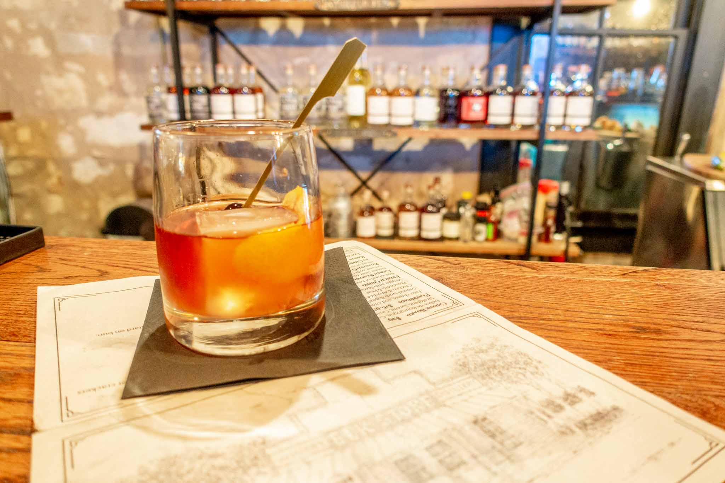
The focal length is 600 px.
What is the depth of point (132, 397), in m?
0.779
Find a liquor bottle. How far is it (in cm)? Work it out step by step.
Position in the image: (357, 92)
Endpoints: (353, 127), (363, 51)
Apparent size = √((363 − 353)² + (127 − 51)²) = 77 px
Actual size ≈ 27.8 cm
Depth = focal length × actual size / apparent size = 600 × 27.8 / 77 = 216.6 cm
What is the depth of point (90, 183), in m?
2.632
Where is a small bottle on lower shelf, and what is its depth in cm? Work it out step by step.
Position in the image: (408, 216)
Endpoints: (408, 184), (409, 239)
Apparent size = √((409 − 408)² + (239 − 184)²) = 55 px
Actual size ≈ 20.9 cm
Depth = focal length × actual size / apparent size = 600 × 20.9 / 55 = 228.0 cm
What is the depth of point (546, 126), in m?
2.084
